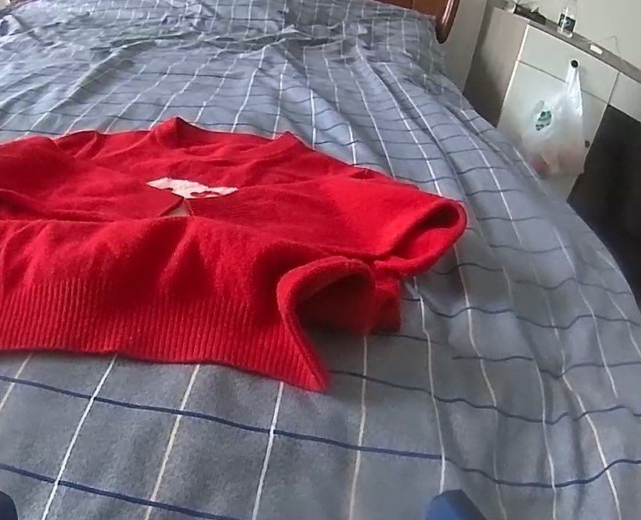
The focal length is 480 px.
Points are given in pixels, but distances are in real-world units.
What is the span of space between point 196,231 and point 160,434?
0.136 m

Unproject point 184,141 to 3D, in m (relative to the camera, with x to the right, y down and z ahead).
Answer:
(-0.144, -0.135, 0.512)

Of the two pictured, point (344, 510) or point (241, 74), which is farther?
point (241, 74)

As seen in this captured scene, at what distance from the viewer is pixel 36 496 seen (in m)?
0.180

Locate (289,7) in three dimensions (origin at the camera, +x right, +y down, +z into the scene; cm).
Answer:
(-5.5, -78.1, 134.0)

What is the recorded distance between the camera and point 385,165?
0.554 metres

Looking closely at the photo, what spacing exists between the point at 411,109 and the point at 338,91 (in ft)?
0.423

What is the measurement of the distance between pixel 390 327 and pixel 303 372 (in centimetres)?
9.0

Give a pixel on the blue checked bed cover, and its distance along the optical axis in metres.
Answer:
(290,482), 0.222 metres

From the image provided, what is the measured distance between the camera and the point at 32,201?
1.136 ft

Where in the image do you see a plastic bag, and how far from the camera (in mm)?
[557,114], 1458 mm

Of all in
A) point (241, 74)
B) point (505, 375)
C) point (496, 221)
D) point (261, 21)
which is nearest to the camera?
point (505, 375)

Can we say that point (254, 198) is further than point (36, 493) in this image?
Yes

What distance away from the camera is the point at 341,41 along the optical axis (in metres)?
1.295

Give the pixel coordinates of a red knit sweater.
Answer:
(133, 270)

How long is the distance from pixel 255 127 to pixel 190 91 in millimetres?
187

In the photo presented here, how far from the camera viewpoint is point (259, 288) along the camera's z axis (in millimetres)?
289

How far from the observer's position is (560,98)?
147.8 cm

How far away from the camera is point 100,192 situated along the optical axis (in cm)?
38.5

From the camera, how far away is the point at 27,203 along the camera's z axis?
34.6cm
